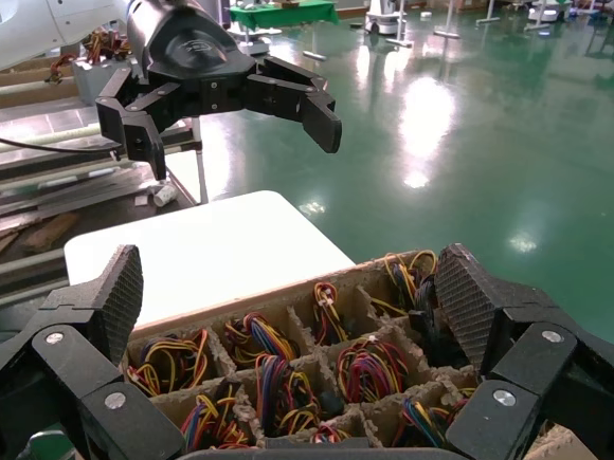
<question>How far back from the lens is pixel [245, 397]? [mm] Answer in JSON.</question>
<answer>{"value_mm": 427}</answer>
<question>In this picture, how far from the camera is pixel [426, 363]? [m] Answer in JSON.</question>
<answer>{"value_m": 0.475}</answer>
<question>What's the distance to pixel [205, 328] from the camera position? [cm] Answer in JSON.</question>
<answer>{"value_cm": 48.8}</answer>
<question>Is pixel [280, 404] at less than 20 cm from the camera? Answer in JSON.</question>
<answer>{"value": false}</answer>
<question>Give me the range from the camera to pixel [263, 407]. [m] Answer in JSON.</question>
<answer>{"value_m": 0.402}</answer>
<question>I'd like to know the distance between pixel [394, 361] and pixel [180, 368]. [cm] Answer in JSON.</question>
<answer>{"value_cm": 22.0}</answer>
